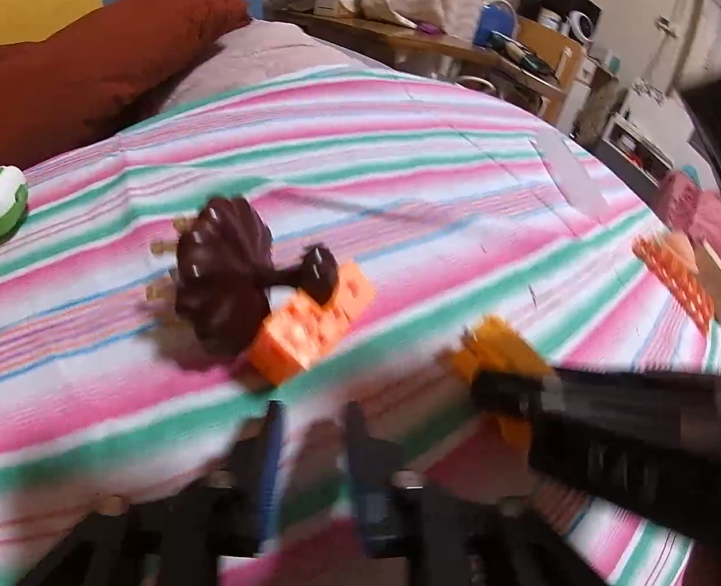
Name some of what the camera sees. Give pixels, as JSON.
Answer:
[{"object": "brown pillow", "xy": [50, 81]}]

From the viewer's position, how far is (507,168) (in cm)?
32.5

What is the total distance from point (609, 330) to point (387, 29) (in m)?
0.90

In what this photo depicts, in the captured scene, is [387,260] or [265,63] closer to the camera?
[387,260]

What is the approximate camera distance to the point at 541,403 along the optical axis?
79 millimetres

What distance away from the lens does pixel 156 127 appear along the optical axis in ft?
0.84

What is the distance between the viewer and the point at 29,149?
22.5 cm

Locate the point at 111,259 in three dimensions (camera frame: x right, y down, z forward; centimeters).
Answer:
(-13.3, -2.0, 15.7)

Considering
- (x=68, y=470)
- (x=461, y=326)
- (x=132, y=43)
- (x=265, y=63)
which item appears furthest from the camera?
(x=265, y=63)

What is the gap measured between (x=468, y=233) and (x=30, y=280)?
27.6cm

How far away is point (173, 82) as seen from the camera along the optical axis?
1.225 ft

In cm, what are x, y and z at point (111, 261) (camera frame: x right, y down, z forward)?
(-13.2, -1.9, 15.6)

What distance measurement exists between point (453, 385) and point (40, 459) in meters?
0.18

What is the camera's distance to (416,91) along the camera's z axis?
15.98 inches

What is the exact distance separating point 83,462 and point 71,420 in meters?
0.02

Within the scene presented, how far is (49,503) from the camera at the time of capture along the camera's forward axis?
7.6cm

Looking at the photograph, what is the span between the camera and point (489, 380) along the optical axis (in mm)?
137

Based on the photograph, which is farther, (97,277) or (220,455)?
(97,277)
